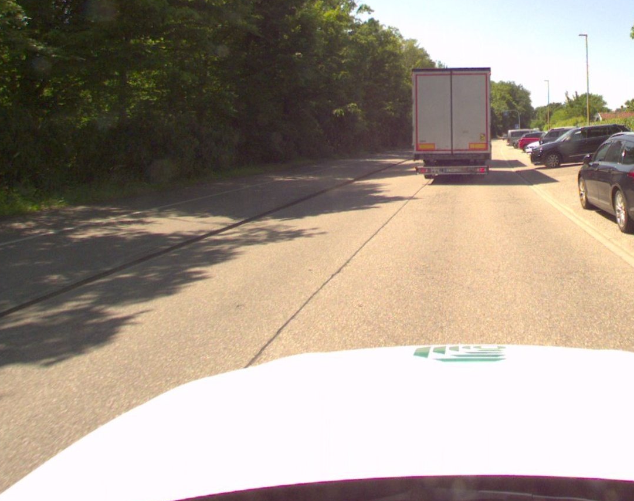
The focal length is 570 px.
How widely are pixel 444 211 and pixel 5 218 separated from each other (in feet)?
28.2

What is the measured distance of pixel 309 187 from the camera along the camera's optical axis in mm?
19095

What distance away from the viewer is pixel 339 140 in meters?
43.1

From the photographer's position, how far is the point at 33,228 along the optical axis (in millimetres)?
11767

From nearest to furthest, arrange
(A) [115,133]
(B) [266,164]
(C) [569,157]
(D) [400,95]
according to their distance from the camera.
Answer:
1. (A) [115,133]
2. (C) [569,157]
3. (B) [266,164]
4. (D) [400,95]

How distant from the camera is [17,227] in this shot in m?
11.9

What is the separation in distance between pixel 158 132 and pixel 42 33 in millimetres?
4273

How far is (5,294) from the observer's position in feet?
24.3

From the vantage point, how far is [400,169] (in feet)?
93.9

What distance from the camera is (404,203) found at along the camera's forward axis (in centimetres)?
1311

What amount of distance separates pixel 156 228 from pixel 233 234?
149cm

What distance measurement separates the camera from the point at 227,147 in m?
24.1

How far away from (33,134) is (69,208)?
3188 mm

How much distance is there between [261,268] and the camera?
294 inches

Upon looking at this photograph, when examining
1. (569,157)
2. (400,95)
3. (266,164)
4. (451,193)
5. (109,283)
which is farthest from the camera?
(400,95)

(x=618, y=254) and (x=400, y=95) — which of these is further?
(x=400, y=95)

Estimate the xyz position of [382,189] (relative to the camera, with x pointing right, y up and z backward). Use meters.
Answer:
(2.07, 1.81, -17.65)

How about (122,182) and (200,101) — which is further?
(200,101)

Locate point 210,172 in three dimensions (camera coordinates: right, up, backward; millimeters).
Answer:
(-3896, 3067, -23401)

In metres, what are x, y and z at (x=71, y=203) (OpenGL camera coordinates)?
(-5.45, 1.21, -14.92)

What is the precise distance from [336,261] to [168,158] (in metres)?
13.7

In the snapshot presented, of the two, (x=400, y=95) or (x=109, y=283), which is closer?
(x=109, y=283)

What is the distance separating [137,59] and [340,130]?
26.9 meters
